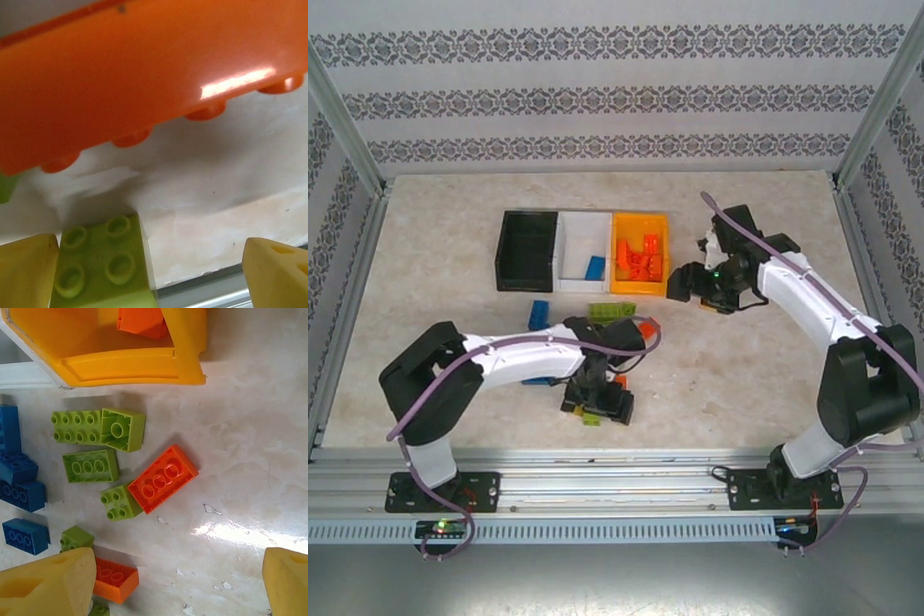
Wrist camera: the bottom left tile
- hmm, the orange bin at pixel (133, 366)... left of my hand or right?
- left
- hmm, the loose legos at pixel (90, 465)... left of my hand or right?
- left
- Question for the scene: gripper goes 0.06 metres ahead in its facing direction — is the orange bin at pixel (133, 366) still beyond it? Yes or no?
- yes
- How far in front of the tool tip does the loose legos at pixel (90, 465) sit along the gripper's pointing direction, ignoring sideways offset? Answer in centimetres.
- 16.3 centimetres
